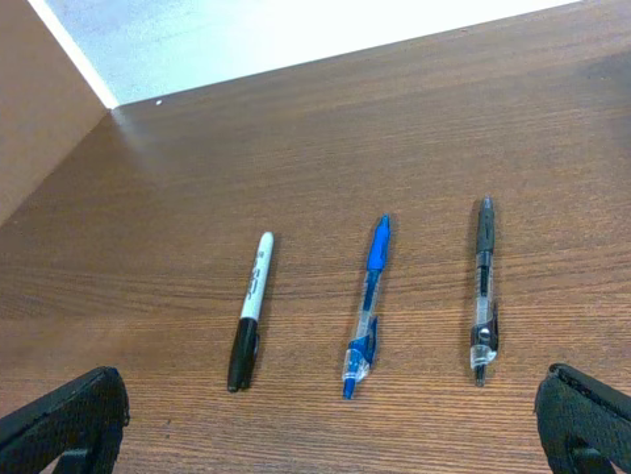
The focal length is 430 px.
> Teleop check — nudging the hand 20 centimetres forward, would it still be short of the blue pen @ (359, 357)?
No
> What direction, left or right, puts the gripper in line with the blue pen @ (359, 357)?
For the blue pen @ (359, 357), it's right.
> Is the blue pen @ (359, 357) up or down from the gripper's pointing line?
It's down in the gripper's frame.
